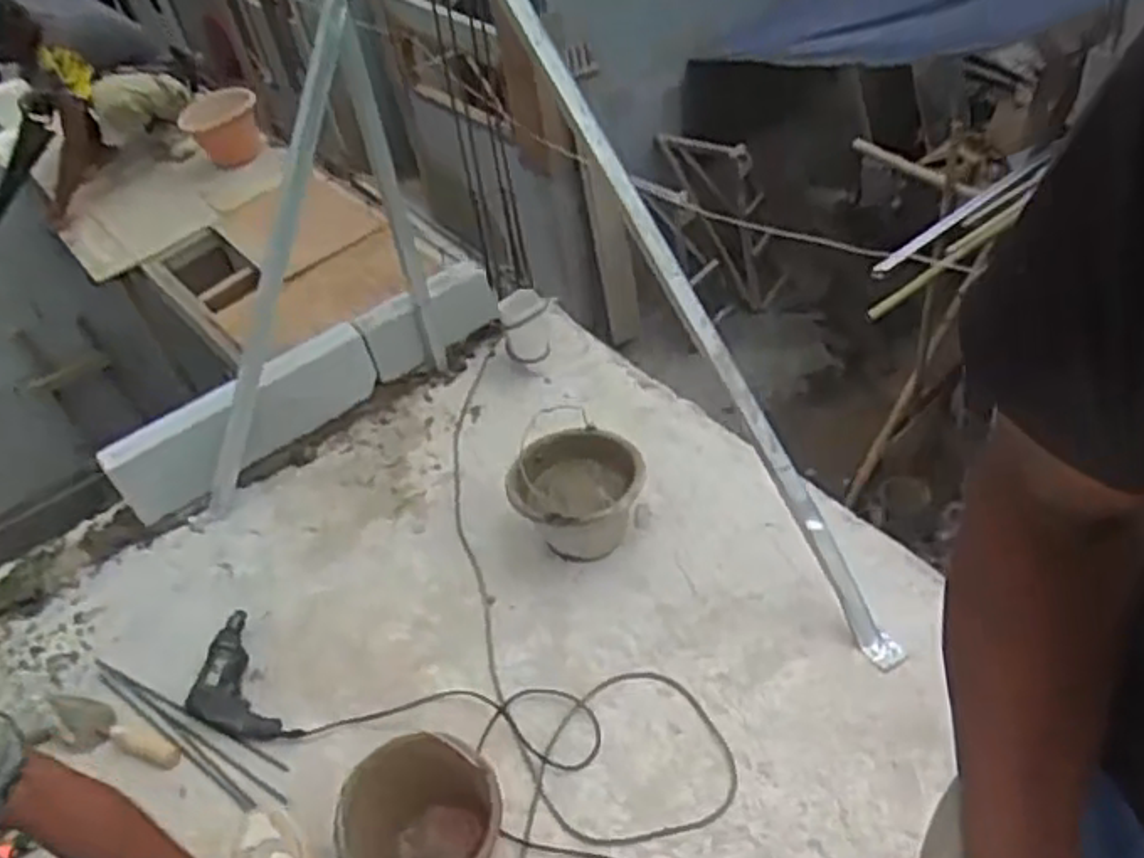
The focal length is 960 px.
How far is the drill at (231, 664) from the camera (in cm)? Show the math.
Opposite edges: (235, 611), (296, 738)
Real size ≈ 24.5 cm
Size in pixels = √((296 - 235)² + (738 - 611)²) = 141 px
Depth = focal length × real size / size in pixels = 960 × 24.5 / 141 = 166.8 cm
